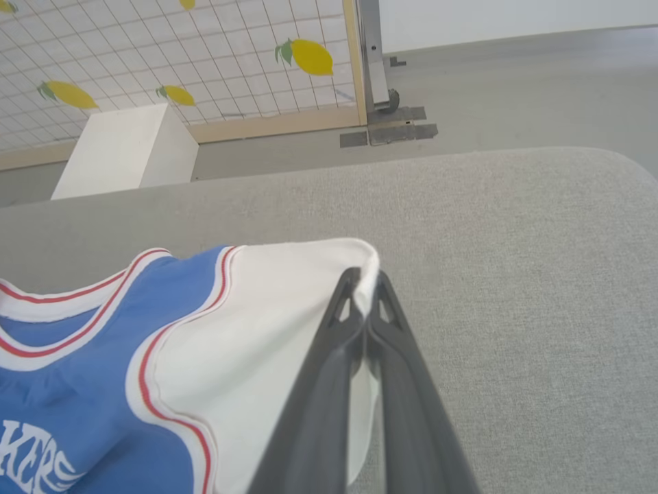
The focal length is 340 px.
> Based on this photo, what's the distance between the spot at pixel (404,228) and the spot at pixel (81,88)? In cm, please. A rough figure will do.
89 cm
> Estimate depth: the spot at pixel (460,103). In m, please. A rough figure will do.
0.87 m
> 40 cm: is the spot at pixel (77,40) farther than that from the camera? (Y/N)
Y
